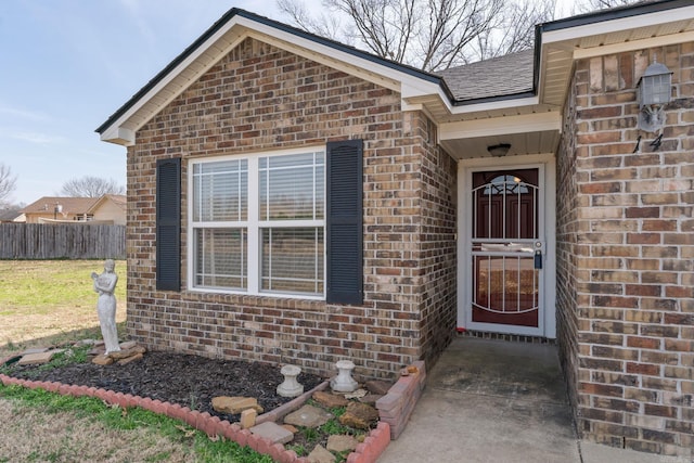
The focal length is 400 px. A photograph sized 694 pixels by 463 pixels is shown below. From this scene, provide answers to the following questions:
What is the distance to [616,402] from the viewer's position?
9.29ft

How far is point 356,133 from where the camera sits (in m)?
4.18

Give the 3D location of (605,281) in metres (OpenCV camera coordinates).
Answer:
(1.83, 0.35, 2.86)

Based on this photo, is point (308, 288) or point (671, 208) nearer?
point (671, 208)

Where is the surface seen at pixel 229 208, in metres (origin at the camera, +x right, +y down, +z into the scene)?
(-1.45, -0.28, 5.00)

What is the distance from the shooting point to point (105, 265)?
4.98 meters

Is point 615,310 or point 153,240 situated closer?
point 615,310

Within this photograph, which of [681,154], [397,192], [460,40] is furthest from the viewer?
[460,40]

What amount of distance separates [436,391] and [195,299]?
3.05 meters

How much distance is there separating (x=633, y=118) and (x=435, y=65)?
13.1m

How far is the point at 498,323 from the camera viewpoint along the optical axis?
5.71m

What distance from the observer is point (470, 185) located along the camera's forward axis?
5.80 meters

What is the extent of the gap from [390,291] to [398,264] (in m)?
0.28

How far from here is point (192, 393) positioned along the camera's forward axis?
12.7 feet

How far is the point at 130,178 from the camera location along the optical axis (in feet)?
17.9

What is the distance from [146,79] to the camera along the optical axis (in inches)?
194

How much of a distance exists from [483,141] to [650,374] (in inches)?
114

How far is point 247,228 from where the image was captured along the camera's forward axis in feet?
16.0

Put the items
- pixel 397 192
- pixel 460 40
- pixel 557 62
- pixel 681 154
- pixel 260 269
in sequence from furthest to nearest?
pixel 460 40 > pixel 260 269 > pixel 397 192 > pixel 557 62 > pixel 681 154

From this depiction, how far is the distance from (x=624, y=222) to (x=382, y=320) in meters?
2.22

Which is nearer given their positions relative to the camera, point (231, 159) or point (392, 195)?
point (392, 195)

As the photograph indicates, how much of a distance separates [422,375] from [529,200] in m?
3.07

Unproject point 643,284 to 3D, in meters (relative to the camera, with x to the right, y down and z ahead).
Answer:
(2.03, 0.36, 2.77)
